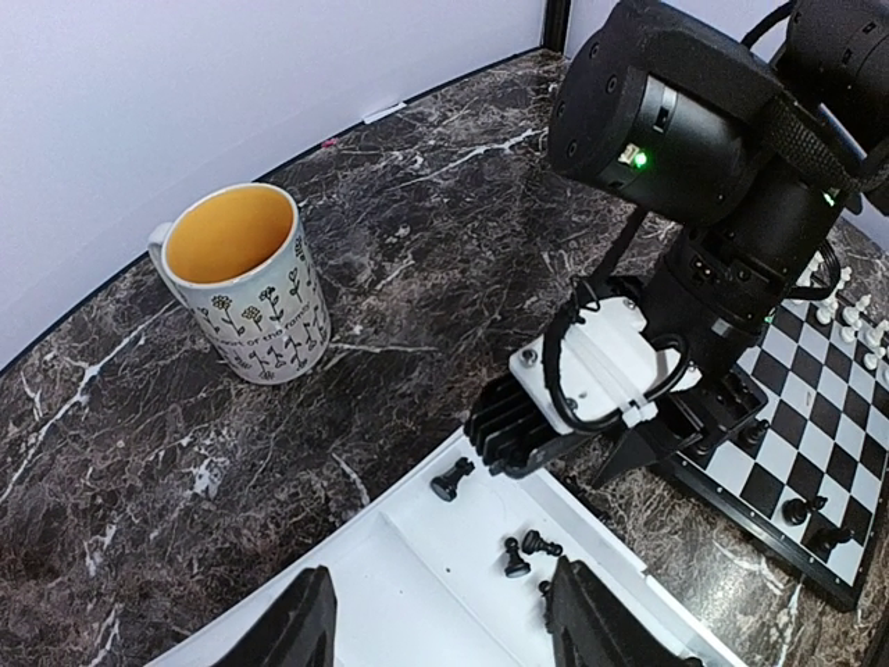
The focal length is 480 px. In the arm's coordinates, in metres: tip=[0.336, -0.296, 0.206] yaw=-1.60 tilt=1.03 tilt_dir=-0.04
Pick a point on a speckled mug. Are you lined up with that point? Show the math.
Speckled mug: at (232, 257)
Going straight down, the gripper lands at: (439, 613)
Offset right in the image ≈ -0.140 m
Offset up in the image ≈ 0.214 m
Image right, in the arm's axes = (cos(yaw), sin(yaw)) = (cos(-1.60), sin(-1.60)) = (-0.029, -1.000)
Image up, in the arm's axes = (-sin(yaw), cos(yaw)) = (1.000, -0.029)
Move = offset right × image right + offset up × image up = -0.140 × (-0.029, -1.000) + 0.214 × (1.000, -0.029) = (0.218, 0.134) m
New position = tip + move = (0.336, -0.296) + (0.218, 0.134) = (0.554, -0.162) m
Length of the move = √(0.218² + 0.134²) = 0.256 m
Lined up (within 0.02 m)? 0.256 ≥ 0.02, so no
